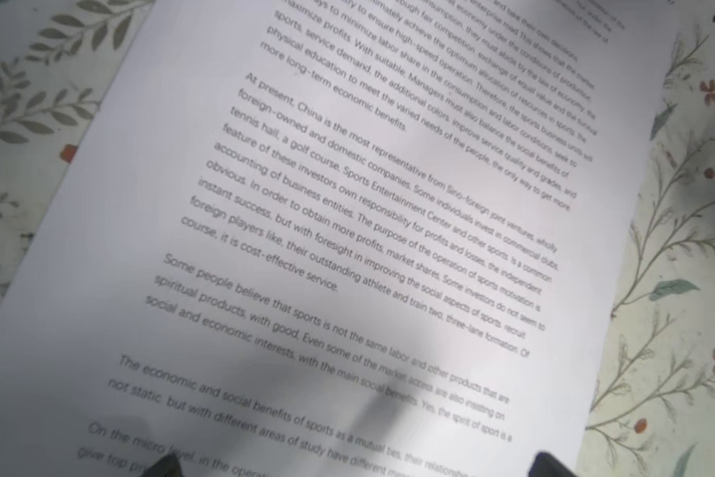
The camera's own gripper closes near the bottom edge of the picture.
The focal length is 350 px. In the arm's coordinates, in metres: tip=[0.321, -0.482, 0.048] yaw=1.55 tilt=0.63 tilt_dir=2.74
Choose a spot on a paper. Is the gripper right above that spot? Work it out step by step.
Paper: at (310, 293)
Where the gripper would land: (329, 441)
Offset right in the picture ≈ -0.007 m
Offset up in the picture ≈ 0.047 m
Picture right, in the arm's axes = (cos(yaw), sin(yaw)) = (cos(1.55), sin(1.55)) = (0.021, 1.000)
Picture up, in the arm's axes = (-sin(yaw), cos(yaw)) = (-1.000, 0.021)
Move = offset right × picture right + offset up × picture up = -0.007 × (0.021, 1.000) + 0.047 × (-1.000, 0.021) = (-0.047, -0.006) m
New position = tip + move = (0.321, -0.482) + (-0.047, -0.006) = (0.274, -0.488) m
Length of the move = √((-0.047)² + (-0.006)²) = 0.047 m
Lined up (within 0.02 m)? 0.047 ≥ 0.02, so no
